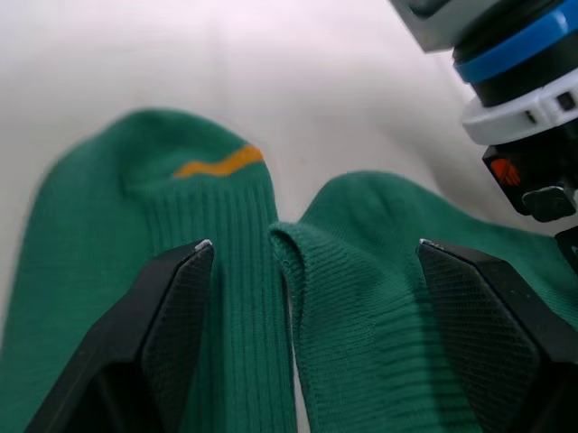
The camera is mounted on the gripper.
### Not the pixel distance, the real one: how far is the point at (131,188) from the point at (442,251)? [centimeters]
~9.9 cm

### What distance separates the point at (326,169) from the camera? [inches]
~5.7 in

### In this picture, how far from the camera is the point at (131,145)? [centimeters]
~12.4 cm

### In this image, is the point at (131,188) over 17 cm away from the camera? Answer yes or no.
no

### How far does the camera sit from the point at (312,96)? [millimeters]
~170 mm

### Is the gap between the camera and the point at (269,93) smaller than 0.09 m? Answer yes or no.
no

